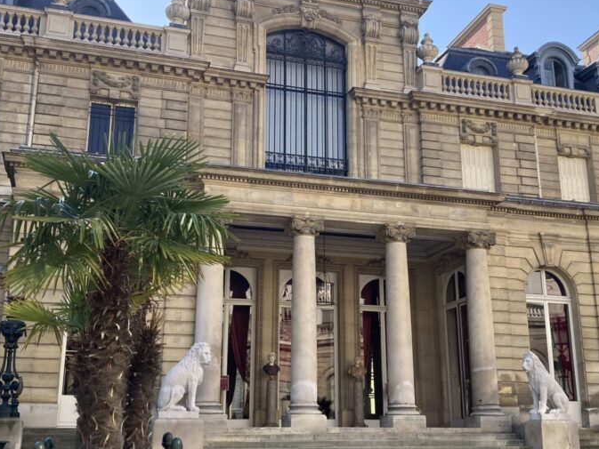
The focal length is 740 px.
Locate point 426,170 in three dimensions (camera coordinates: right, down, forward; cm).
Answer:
(399, -171, 2321)

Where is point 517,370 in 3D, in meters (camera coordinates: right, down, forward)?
(5.83, 3.90, 19.93)

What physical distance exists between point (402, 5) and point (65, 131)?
11.8 meters

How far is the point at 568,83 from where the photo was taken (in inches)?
1073

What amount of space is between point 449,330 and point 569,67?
38.5 feet

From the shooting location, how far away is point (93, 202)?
8616 millimetres

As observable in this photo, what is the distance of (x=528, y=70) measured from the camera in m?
27.8

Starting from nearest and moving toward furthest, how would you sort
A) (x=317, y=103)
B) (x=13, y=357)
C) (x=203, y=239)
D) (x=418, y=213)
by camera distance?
1. (x=203, y=239)
2. (x=13, y=357)
3. (x=418, y=213)
4. (x=317, y=103)

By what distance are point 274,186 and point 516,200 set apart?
7091mm

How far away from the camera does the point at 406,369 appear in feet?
59.8

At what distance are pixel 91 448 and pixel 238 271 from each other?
1434cm

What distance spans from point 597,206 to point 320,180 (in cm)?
864

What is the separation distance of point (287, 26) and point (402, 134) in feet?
16.8

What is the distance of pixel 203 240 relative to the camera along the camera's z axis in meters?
8.27

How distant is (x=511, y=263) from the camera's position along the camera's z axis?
2068cm

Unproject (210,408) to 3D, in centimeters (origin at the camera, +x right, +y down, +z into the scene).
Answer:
(-198, 410, 1667)

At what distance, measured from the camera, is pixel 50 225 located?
861 cm

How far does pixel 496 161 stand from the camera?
956 inches

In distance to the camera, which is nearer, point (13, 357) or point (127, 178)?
point (127, 178)

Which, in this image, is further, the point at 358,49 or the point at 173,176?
the point at 358,49

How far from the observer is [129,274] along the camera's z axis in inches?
325

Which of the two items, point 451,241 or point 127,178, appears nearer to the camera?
point 127,178

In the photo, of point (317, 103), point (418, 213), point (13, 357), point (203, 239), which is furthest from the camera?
point (317, 103)
